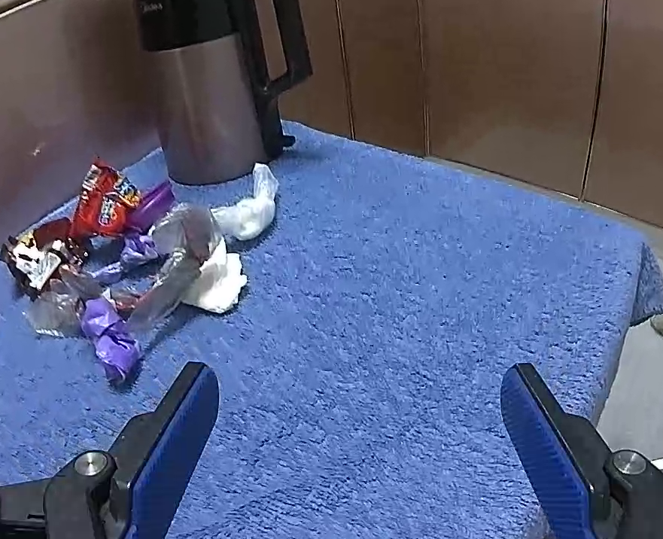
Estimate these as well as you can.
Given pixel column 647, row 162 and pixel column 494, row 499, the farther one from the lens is pixel column 647, row 162.
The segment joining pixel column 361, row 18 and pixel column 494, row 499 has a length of 90.7 centimetres.
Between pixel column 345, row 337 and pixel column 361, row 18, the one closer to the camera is pixel column 345, row 337.
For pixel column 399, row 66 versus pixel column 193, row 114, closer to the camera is pixel column 193, row 114.
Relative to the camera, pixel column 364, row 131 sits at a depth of 100.9 centimetres.
